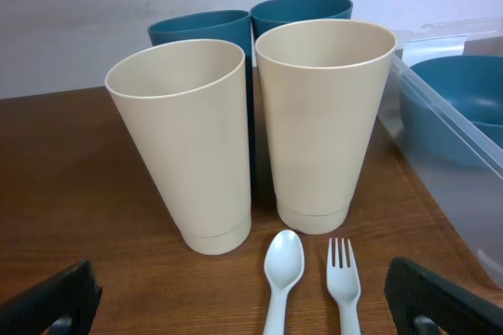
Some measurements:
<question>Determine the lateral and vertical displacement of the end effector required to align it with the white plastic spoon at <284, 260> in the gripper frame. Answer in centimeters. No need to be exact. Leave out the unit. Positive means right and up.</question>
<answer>[3, -11]</answer>
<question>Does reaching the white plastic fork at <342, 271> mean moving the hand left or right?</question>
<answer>right</answer>
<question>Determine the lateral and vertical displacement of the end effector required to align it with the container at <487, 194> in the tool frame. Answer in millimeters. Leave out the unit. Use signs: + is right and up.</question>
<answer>[164, -33]</answer>
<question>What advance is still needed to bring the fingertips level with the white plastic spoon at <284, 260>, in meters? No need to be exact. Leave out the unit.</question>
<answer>0.13</answer>
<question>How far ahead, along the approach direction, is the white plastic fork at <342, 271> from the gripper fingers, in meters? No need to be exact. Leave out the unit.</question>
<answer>0.11</answer>
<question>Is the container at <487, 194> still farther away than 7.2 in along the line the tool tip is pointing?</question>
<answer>No</answer>
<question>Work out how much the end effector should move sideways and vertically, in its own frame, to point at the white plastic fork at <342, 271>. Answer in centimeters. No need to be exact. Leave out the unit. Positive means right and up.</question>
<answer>[8, -11]</answer>
